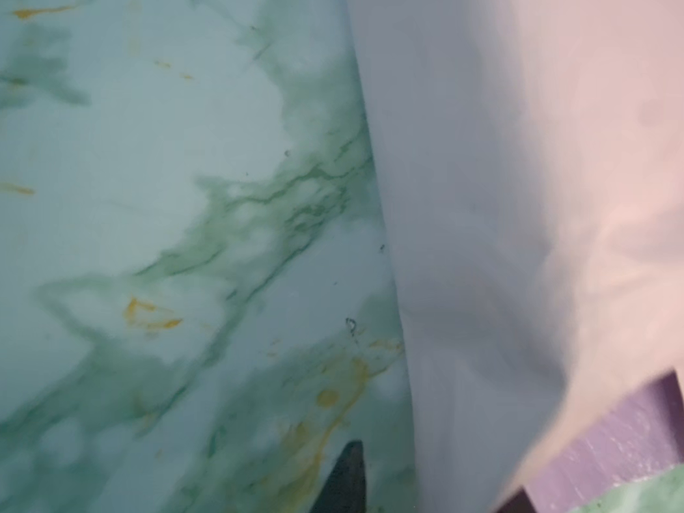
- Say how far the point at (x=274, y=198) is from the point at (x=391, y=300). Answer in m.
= 0.040
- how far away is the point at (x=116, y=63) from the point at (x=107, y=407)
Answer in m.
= 0.075
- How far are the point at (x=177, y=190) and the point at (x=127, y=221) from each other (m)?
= 0.013
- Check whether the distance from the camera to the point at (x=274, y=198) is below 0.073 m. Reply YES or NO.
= NO.
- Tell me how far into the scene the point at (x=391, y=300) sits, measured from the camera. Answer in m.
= 0.119
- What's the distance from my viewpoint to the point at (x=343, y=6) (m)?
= 0.122
